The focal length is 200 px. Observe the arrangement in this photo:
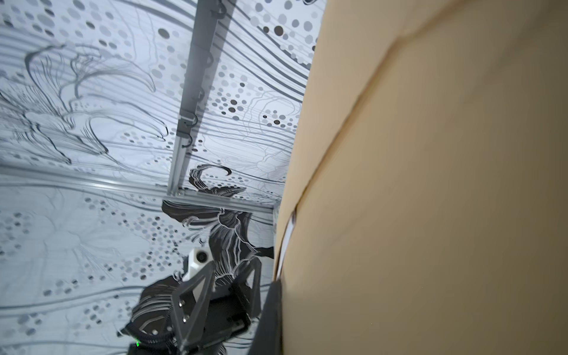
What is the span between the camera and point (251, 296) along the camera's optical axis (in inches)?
11.65

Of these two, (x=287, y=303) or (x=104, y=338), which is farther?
(x=104, y=338)

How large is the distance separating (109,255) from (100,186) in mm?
219

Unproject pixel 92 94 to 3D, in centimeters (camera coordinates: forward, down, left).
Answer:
(41.2, -16.0, 39.1)

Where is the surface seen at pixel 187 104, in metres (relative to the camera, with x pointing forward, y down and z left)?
(0.398, -0.136, 0.189)

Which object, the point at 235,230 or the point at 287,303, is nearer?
the point at 287,303

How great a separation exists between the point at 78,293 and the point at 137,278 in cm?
13.0

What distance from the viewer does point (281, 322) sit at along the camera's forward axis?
0.224 ft

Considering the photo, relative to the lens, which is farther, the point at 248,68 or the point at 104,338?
the point at 104,338

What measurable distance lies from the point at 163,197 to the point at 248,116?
49.3 cm

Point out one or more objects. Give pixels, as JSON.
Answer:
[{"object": "envelope", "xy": [430, 184]}]

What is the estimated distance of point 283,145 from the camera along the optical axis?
1.930ft

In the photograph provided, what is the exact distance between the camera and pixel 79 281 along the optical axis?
0.55m

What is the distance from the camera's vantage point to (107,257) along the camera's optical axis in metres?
0.60

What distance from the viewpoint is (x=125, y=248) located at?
63.4 centimetres

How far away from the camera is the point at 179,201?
0.78 metres

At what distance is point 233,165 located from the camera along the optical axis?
25.92 inches

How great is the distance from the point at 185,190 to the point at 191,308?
0.59 metres
